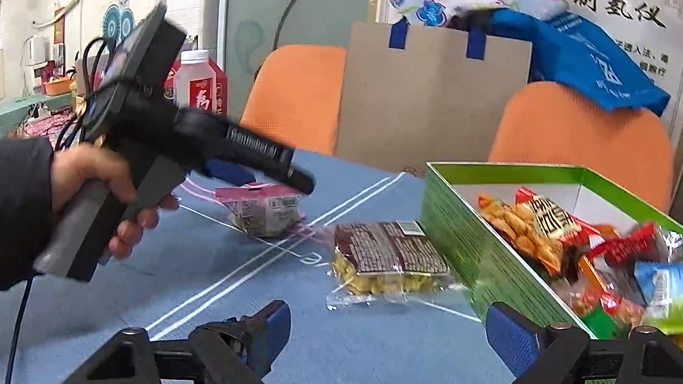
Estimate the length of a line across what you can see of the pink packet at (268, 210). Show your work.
Physical size ~ 6.3 cm
Edge pixels: (228, 213), (298, 208)
Apparent size = sqrt((298 - 228)**2 + (213 - 208)**2) = 70 px
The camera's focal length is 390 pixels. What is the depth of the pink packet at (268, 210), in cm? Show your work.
Distance = focal length * physical size / apparent size = 390 * 6.3 / 70 = 35.1 cm
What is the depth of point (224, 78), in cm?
55.2
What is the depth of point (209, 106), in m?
0.511
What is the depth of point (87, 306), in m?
0.226
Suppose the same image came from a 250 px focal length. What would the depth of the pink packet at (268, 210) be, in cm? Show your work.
Distance = focal length * physical size / apparent size = 250 * 6.3 / 70 = 22.5 cm
